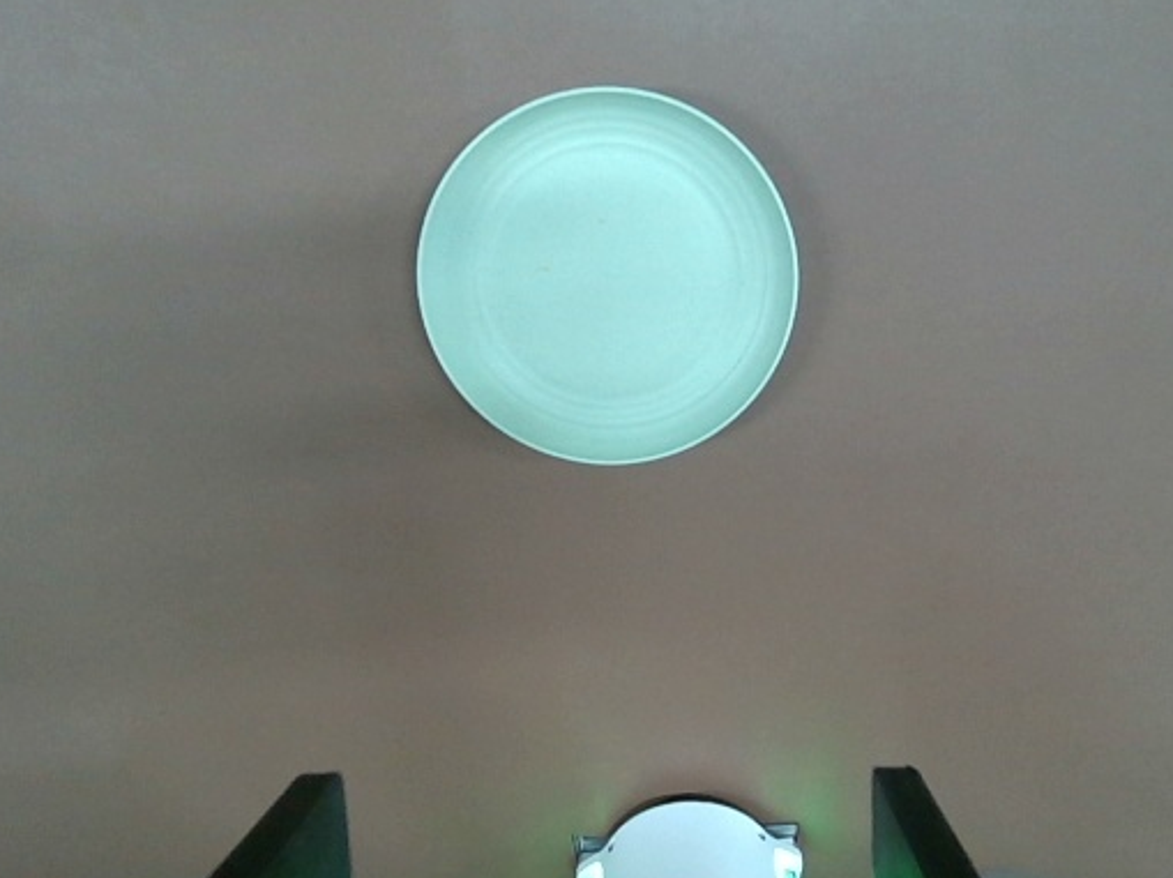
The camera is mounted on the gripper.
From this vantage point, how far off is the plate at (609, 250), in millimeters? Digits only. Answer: 539
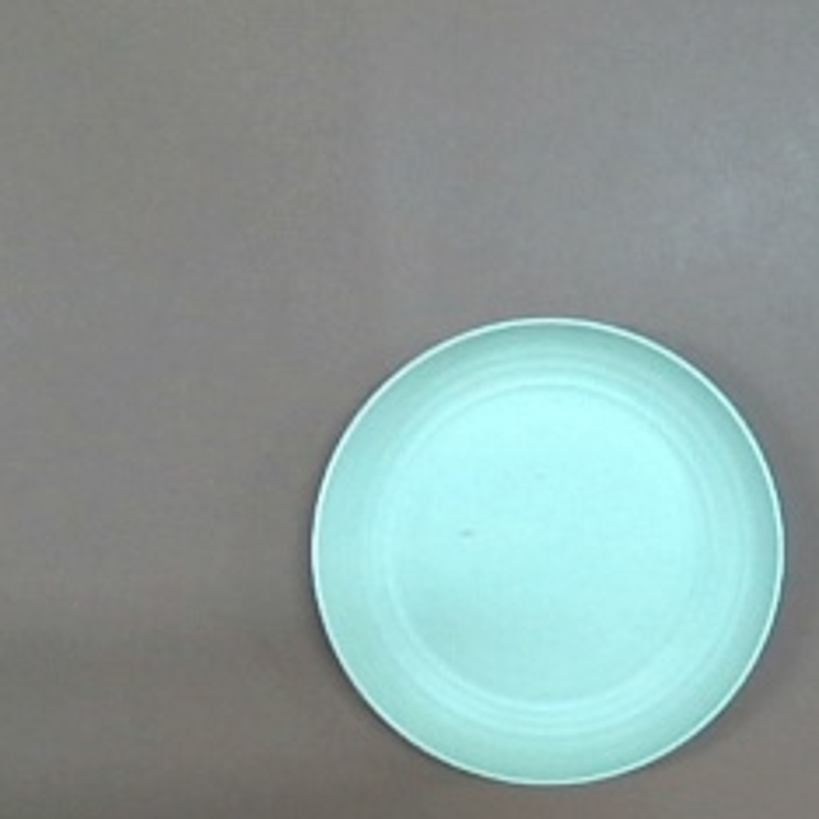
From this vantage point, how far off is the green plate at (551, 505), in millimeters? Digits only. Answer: 664
